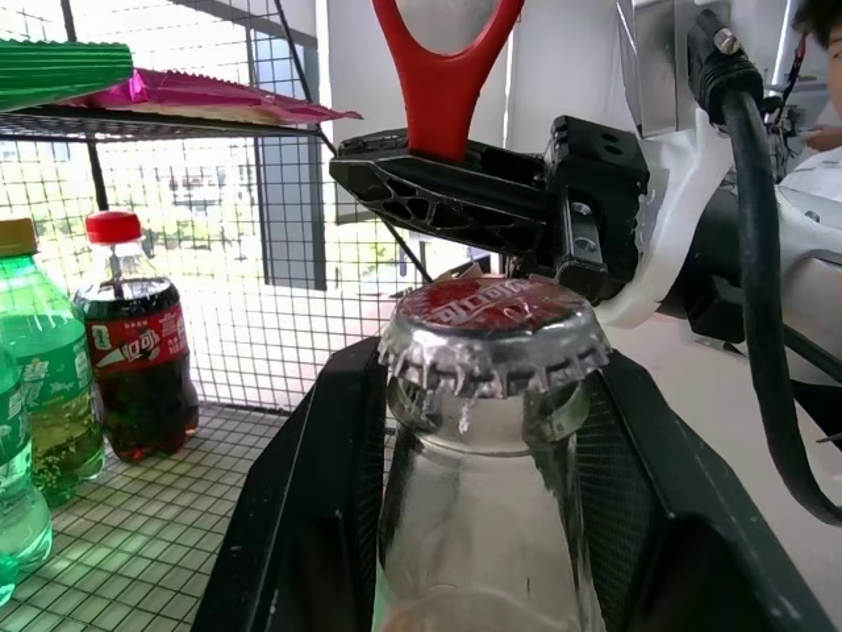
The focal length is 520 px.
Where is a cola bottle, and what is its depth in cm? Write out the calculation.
Pixel: (130, 357)
Edge pixels: (111, 212), (156, 450)
Size in the image = √((156 - 111)² + (450 - 212)²) = 242 px
Physical size ≈ 15.2 cm
Depth = focal length × physical size / size in the image = 520 × 15.2 / 242 = 32.7 cm
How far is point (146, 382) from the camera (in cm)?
31.9
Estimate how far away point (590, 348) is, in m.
0.074
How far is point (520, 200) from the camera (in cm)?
14.8
